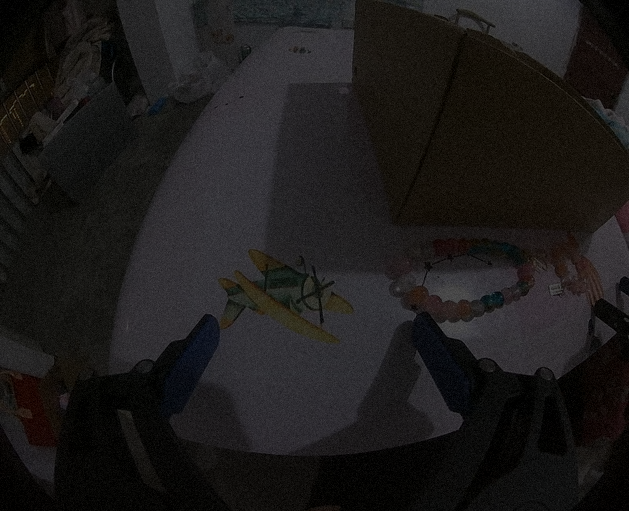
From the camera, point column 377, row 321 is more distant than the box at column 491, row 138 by 41 mm.
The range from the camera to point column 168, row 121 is 1036 mm.
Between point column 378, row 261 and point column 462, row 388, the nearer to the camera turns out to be point column 462, row 388.
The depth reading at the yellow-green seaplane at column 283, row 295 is 120 mm.
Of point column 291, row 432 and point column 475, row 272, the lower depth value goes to point column 291, row 432.
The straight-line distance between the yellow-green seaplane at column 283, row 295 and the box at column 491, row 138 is 124 mm.
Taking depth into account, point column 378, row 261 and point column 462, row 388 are 82 mm apart.
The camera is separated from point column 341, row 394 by 98 mm.
